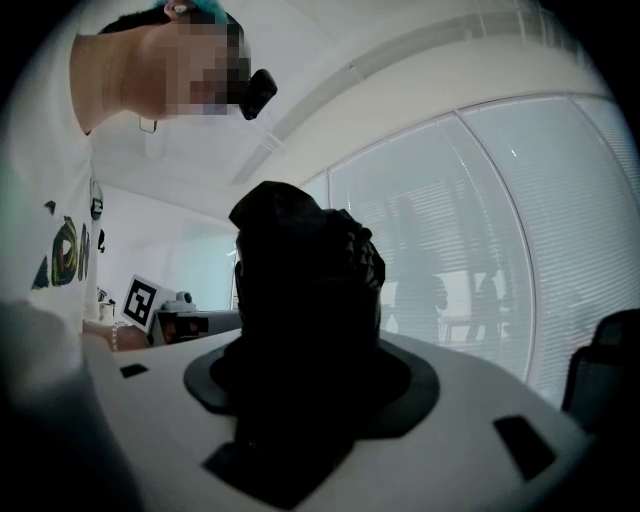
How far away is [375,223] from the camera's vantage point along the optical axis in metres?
0.987

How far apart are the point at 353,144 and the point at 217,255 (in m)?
2.736

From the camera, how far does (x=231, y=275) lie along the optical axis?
2.485 meters

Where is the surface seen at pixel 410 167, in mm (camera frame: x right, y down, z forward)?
(636, -617, 884)

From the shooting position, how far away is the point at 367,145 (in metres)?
1.159

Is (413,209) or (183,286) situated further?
(183,286)

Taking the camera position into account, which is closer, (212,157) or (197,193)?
(212,157)

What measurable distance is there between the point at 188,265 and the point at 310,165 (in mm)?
2552

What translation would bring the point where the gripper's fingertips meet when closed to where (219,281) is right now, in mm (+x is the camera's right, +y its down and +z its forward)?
(-1760, 413, 2245)

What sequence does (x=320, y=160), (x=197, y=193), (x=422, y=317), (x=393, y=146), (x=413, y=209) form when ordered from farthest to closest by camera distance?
(x=197, y=193) → (x=320, y=160) → (x=393, y=146) → (x=413, y=209) → (x=422, y=317)

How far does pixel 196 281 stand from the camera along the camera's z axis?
84.64 inches

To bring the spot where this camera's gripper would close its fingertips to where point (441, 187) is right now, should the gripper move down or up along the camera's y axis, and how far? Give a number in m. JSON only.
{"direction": "up", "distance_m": 0.466}

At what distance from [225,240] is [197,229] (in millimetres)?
600

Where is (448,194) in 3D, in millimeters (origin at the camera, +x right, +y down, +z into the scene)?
(760, -359, 701)

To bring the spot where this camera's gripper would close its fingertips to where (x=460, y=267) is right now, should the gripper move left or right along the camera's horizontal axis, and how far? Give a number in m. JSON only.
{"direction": "right", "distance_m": 0.729}

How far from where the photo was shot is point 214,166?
7.299 ft

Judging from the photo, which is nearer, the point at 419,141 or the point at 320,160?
the point at 419,141

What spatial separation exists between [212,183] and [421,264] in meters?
3.648

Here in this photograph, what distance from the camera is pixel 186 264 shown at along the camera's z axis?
2.119 metres

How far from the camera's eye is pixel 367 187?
1.088m

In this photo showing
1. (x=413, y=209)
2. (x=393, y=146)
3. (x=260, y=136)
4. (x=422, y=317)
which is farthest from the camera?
(x=260, y=136)

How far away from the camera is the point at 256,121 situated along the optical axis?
5.419 feet

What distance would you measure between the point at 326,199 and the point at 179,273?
266.6 cm

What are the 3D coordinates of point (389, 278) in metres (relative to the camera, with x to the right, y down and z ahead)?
(0.414, 0.141, 0.851)

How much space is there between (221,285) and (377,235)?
260.9cm

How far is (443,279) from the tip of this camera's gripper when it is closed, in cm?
85.8

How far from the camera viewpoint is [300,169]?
174.4cm
